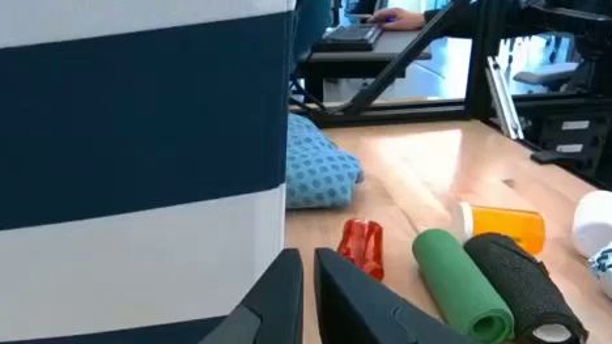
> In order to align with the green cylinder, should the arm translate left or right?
Looks like right.
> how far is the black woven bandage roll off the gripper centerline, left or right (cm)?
Probably 18.2 cm right.
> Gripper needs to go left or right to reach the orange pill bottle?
For the orange pill bottle, it's right.
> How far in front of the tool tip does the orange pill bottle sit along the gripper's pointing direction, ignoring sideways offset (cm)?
The orange pill bottle is 24.2 cm ahead.
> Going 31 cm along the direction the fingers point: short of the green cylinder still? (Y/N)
N.
